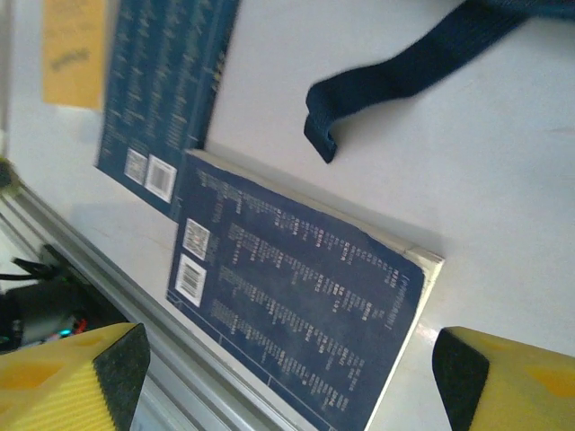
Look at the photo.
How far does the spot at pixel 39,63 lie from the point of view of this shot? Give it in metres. 0.431
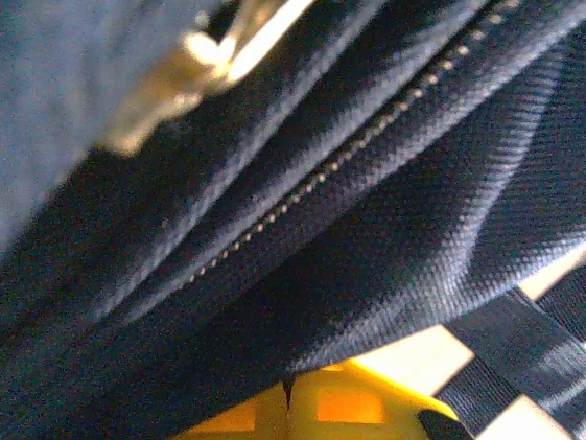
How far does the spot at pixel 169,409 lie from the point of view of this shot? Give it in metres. 0.065
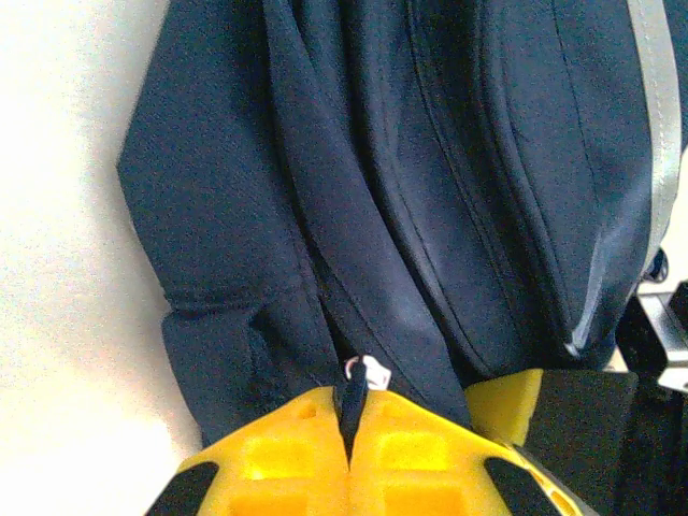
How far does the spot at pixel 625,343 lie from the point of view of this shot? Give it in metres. 0.214
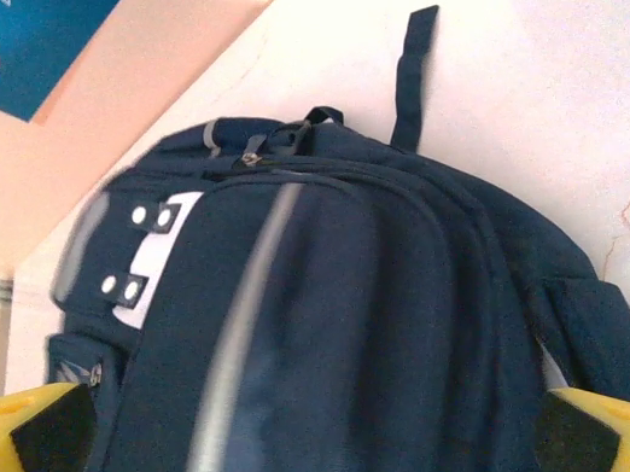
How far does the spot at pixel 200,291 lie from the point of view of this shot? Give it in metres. 0.279
